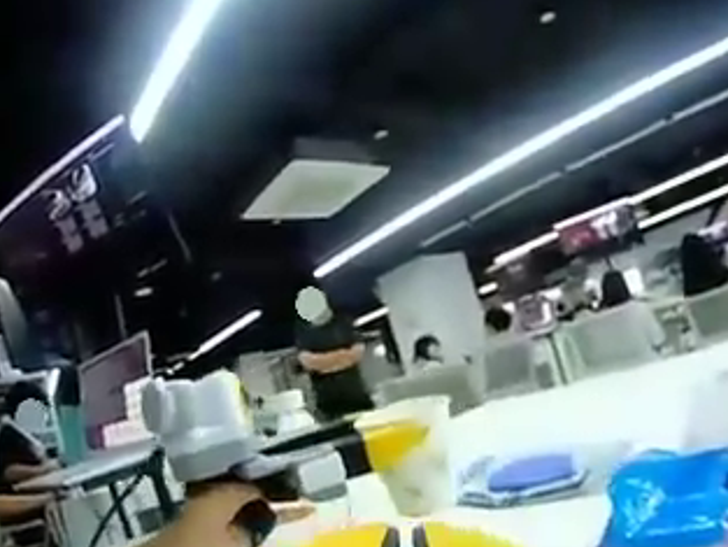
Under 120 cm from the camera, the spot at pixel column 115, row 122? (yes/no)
yes
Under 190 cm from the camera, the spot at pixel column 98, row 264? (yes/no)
yes
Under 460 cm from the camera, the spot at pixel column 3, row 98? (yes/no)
yes
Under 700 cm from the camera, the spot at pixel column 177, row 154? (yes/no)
yes
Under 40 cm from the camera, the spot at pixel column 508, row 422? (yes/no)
no
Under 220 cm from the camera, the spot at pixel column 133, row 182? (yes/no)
yes
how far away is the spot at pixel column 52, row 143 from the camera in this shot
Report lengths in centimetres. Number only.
268
